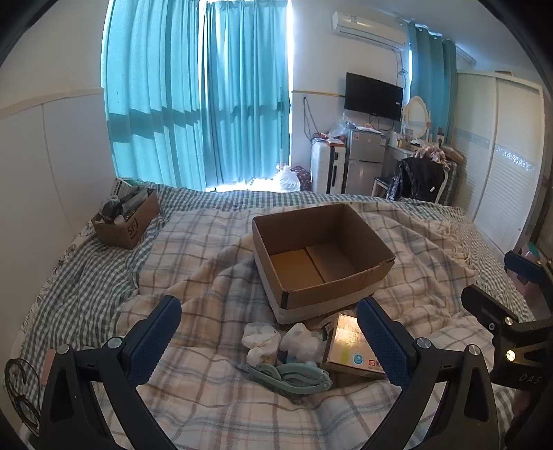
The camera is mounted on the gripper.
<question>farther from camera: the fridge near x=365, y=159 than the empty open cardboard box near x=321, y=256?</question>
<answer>Yes.</answer>
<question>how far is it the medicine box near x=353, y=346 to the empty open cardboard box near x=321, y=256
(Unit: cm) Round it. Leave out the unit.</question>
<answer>26</answer>
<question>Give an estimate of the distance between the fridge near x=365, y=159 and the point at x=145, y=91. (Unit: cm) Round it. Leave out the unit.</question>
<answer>196</answer>
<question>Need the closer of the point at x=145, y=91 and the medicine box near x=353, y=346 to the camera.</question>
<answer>medicine box near x=353, y=346</answer>
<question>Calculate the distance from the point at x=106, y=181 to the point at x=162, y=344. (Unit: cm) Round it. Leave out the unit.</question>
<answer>87</answer>
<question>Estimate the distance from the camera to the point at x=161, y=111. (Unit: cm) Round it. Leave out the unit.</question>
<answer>110</answer>
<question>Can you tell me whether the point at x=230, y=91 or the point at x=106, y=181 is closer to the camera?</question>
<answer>point at x=106, y=181</answer>
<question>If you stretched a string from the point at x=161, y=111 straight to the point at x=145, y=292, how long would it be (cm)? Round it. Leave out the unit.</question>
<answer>126</answer>
